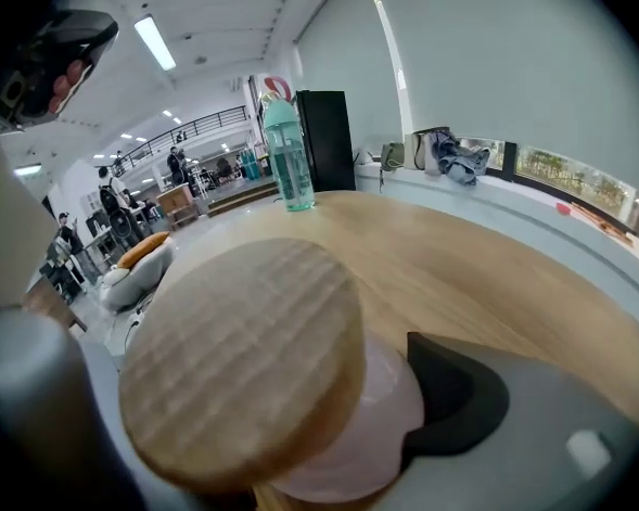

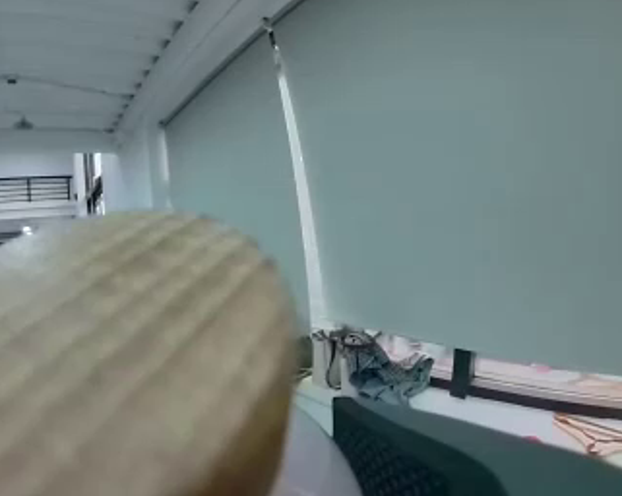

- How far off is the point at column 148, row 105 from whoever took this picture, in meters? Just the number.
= 2.50
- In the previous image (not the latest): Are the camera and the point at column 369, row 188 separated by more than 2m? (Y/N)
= N
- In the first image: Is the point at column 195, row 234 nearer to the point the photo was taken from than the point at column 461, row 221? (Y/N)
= N
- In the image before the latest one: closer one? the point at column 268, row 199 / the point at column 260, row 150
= point at column 268, row 199
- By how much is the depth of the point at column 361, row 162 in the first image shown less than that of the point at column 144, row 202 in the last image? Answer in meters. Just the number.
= 1.34
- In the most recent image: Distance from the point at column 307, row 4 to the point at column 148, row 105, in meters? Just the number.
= 1.93
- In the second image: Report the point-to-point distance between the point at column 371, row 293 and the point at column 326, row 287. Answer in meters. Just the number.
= 0.29
